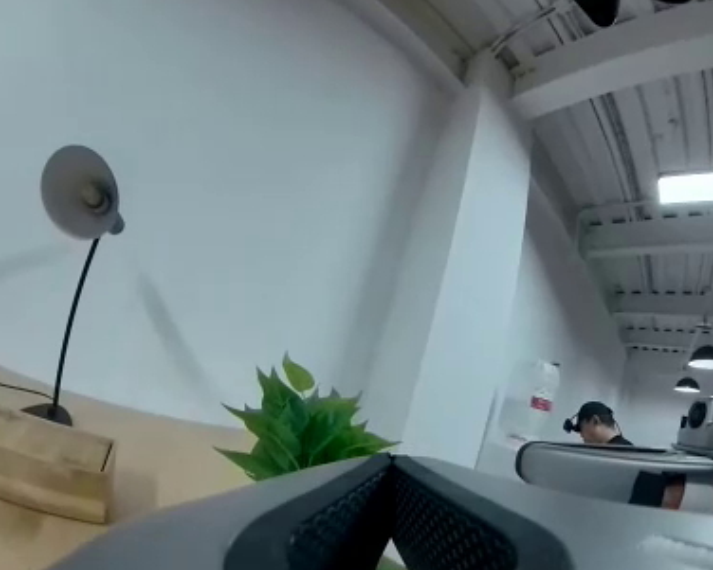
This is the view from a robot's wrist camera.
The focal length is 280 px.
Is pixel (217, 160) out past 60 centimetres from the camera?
yes

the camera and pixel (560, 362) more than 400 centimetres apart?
no

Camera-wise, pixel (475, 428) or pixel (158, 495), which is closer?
pixel (158, 495)

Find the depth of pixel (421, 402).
87.5 centimetres

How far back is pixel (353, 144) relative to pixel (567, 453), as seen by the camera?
97.3 centimetres

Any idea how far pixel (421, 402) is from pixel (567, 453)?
83.3 centimetres

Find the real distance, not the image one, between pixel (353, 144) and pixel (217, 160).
51.1 centimetres

